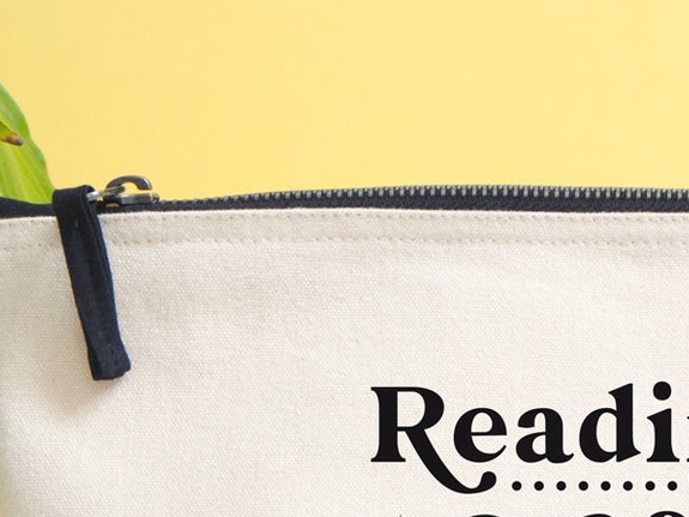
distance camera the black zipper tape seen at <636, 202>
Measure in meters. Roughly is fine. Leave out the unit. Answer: 0.49
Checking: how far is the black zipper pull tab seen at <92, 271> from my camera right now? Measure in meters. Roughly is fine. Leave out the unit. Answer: 0.49
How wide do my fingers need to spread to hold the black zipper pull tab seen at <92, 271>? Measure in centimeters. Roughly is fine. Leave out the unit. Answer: 1
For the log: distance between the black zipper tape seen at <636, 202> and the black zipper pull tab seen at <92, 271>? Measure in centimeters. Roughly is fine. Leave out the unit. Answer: 12
